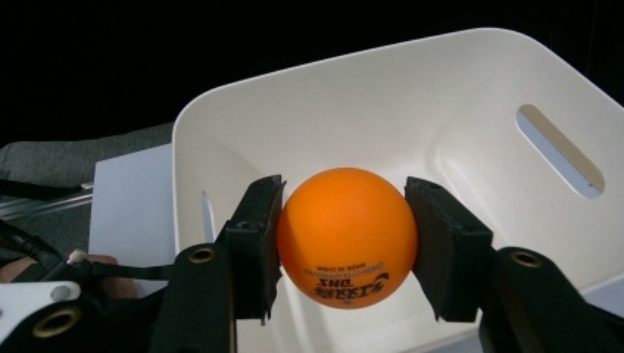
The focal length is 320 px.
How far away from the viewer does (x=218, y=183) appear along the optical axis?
0.800ft

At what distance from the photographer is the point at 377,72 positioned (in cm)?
24.3

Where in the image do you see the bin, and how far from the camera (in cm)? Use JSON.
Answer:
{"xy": [471, 103], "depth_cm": 28.6}

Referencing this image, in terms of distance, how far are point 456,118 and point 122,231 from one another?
35.0 cm

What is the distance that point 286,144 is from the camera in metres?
0.276

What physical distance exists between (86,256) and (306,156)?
185mm

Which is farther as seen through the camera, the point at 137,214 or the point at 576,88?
the point at 137,214

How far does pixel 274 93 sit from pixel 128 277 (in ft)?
0.505

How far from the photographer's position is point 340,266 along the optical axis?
3.04 inches

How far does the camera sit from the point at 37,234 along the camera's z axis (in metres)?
1.124

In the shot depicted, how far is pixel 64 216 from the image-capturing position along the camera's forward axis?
116.3cm

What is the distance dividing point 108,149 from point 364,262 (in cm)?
145.4

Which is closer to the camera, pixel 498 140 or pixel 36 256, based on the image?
pixel 36 256

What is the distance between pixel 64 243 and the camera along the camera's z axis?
1.099 m

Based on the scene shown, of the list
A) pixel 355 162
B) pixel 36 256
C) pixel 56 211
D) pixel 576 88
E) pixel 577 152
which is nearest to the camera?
pixel 36 256

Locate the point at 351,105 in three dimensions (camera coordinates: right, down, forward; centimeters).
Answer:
(3.2, -5.8, 26.2)

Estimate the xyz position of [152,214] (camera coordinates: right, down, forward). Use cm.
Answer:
(-16.8, 4.0, 33.6)

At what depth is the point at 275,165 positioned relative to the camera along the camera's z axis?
292 millimetres
